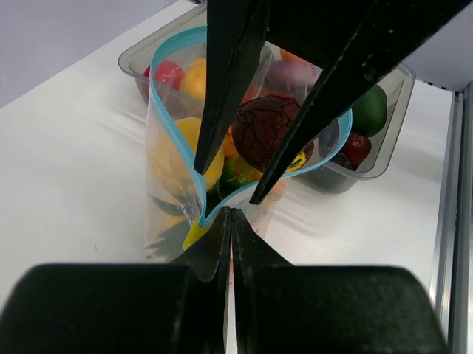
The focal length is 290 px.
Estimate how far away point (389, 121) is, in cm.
41.7
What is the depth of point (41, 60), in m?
0.501
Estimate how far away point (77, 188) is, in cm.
40.3
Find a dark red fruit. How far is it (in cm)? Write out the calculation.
Position in the image: (357, 147)
Endpoints: (349, 160), (363, 136)
Apparent size = sqrt((363 - 349)^2 + (160 - 136)^2) = 28 px
True size: about 4.0 cm
Depth = focal length * true size / apparent size = 290 * 4.0 / 28 = 41.4 cm
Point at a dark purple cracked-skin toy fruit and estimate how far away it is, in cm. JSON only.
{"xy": [263, 119], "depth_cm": 22.7}
